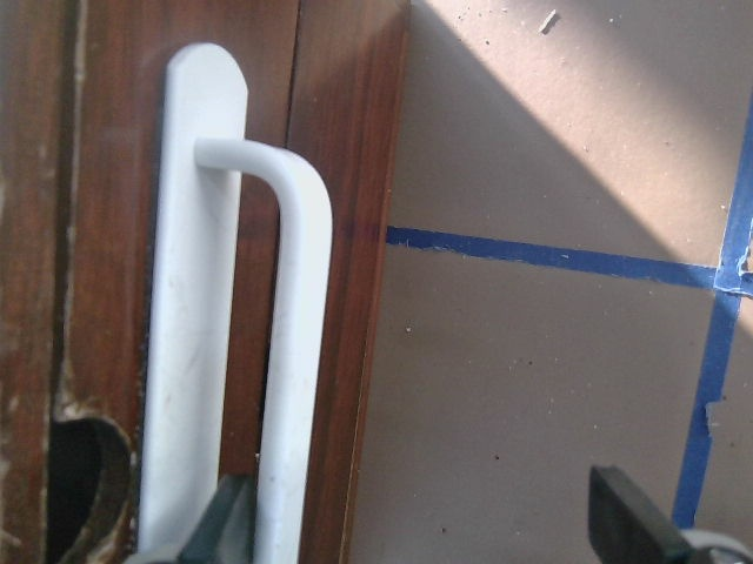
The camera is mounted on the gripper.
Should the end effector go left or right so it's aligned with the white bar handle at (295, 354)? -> Left, judging by the image.
